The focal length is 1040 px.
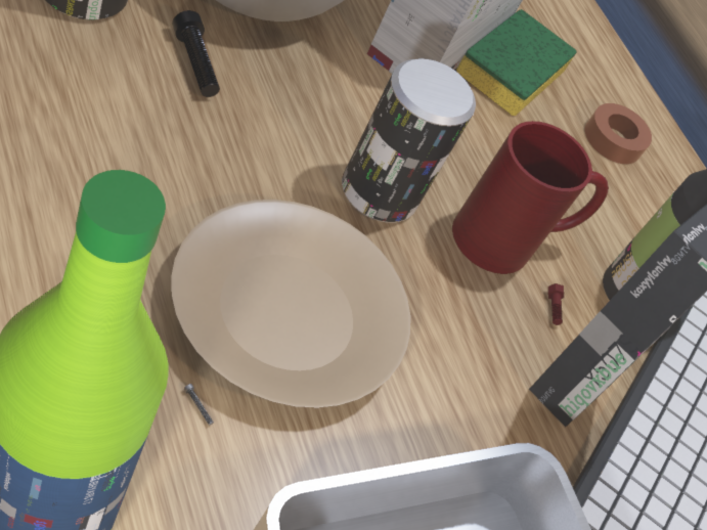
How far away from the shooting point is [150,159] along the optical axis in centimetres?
78.8

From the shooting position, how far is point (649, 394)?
0.792 metres

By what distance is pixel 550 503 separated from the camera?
0.670 meters

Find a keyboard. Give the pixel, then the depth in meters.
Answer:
(681,444), 0.772 meters

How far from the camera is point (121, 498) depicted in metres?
0.529

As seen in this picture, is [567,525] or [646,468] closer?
[567,525]

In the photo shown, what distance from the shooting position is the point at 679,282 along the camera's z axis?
64.3 centimetres

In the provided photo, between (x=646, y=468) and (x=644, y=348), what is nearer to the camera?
(x=644, y=348)

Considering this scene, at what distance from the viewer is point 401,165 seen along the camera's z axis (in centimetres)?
77.3

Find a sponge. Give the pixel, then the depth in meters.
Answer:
[516,61], 0.965 meters

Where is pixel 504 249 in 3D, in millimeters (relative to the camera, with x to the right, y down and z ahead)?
(118, -12, 813)

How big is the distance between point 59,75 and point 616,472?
512 mm

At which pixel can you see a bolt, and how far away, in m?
(199, 403), 0.675 m

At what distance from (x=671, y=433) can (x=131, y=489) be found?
0.397m

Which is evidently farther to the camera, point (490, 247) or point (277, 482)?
point (490, 247)

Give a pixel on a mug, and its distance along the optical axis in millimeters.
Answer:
(523, 202), 773 millimeters

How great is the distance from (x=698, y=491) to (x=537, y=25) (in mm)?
478

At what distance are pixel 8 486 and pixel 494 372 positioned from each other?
1.295 feet

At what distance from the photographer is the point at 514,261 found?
2.711 ft

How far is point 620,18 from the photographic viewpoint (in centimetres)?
116.4

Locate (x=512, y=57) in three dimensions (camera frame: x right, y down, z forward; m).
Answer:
(0.147, -0.192, 0.967)
